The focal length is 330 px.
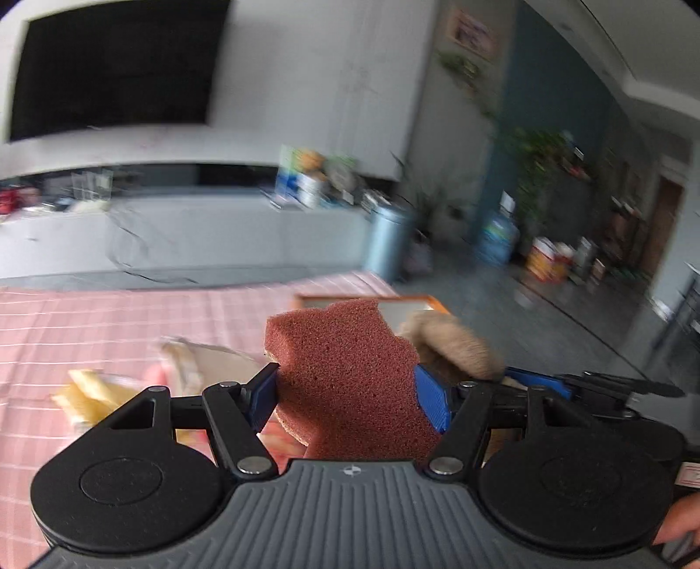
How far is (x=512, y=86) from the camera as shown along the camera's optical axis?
195.7cm

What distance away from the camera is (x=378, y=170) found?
193.2 centimetres

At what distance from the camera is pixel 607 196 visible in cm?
335.5

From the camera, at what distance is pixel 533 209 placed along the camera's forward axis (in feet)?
7.86

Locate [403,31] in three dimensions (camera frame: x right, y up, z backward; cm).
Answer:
(31.3, 157.8, -149.5)

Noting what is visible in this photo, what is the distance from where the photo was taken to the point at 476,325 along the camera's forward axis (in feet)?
5.05

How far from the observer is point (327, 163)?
1732 millimetres

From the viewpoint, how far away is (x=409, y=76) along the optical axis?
1.67 metres

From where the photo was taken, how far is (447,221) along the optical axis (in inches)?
93.30

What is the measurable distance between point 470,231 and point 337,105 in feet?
4.87

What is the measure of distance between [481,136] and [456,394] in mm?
2516

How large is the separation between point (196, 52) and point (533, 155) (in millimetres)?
2490

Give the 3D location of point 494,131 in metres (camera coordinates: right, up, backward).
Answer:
(1.090, 1.231, -2.107)

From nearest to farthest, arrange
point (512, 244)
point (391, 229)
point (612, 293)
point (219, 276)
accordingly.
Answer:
1. point (219, 276)
2. point (391, 229)
3. point (512, 244)
4. point (612, 293)

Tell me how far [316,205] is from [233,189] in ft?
1.54

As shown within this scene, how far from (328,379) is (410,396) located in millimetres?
35

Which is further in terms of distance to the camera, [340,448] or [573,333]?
[573,333]

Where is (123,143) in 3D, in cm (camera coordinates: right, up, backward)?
(-115.3, 75.1, -122.2)

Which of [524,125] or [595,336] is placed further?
[524,125]

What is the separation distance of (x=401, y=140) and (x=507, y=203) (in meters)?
1.08

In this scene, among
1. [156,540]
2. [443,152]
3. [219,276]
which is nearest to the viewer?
[156,540]

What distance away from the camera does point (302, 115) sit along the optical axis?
157.2cm

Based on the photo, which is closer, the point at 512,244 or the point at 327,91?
the point at 327,91
